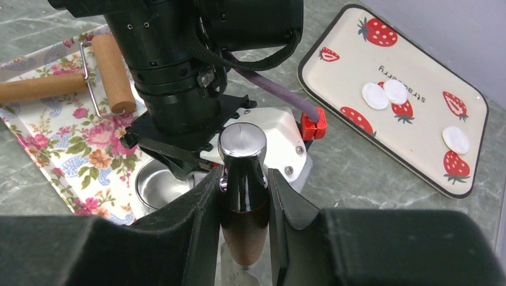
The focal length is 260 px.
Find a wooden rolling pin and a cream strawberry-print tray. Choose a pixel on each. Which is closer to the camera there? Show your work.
Wooden rolling pin: pixel (36, 89), depth ≈ 29.4 cm
Cream strawberry-print tray: pixel (361, 53), depth ≈ 49.0 cm
Comparison: 29.4 < 49.0
Closer: wooden rolling pin
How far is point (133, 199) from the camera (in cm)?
30.1
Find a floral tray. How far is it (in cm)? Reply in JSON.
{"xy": [69, 140], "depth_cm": 30.5}
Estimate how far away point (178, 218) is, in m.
0.077
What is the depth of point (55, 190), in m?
0.287
